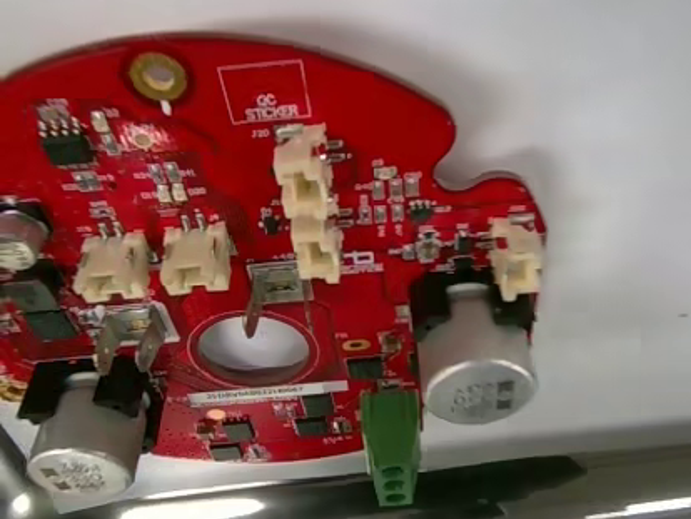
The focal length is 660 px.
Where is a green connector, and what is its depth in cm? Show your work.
Position in the image: (391, 428)
Opposite edges: (388, 391), (393, 506)
Size in the image = sqrt((393 - 388)^2 + (506 - 391)^2) = 115 px
Physical size: about 2.1 cm
Depth = focal length * physical size / size in the image = 660 * 2.1 / 115 = 12.1 cm
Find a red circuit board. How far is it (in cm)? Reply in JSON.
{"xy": [383, 149], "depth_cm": 8.0}
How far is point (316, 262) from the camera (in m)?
0.085
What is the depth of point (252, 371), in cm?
11.5
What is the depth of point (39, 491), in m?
0.134
